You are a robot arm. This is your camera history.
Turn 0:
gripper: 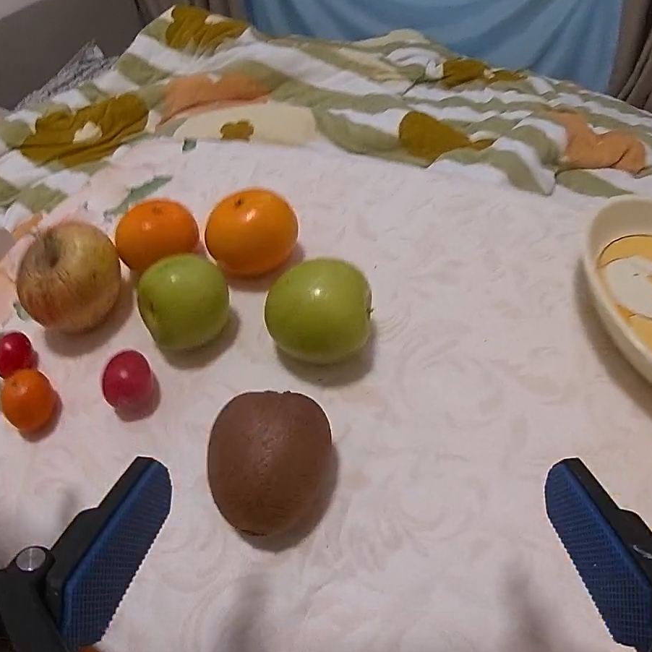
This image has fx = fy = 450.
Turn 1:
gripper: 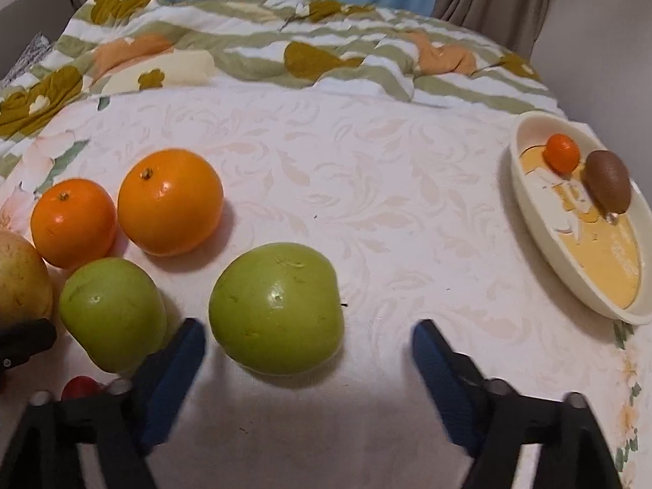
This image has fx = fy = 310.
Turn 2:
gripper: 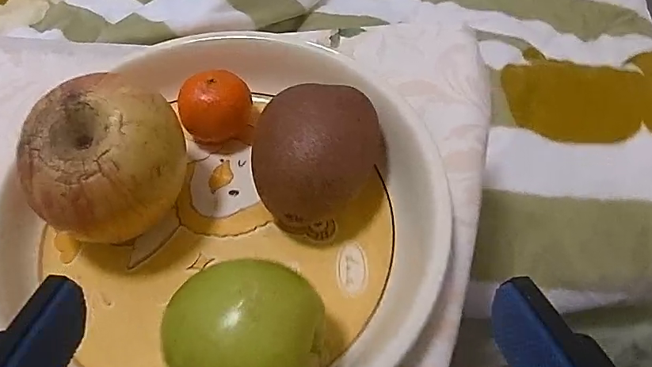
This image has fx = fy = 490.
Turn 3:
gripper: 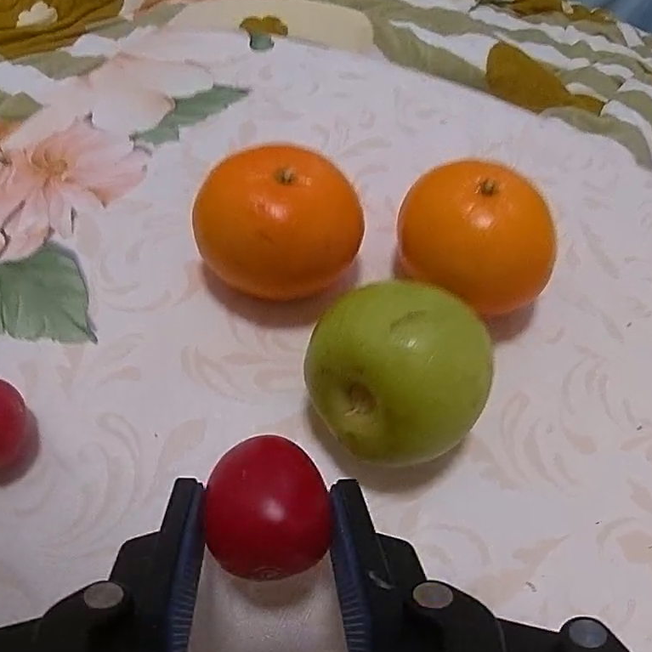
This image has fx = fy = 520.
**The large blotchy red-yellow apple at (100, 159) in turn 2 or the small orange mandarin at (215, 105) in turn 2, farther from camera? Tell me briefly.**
The small orange mandarin, I'd say.

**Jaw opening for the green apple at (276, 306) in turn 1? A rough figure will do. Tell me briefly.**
2 in, roughly.

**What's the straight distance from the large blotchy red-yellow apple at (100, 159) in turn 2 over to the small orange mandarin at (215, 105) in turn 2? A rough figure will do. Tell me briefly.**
Approximately 3 in.

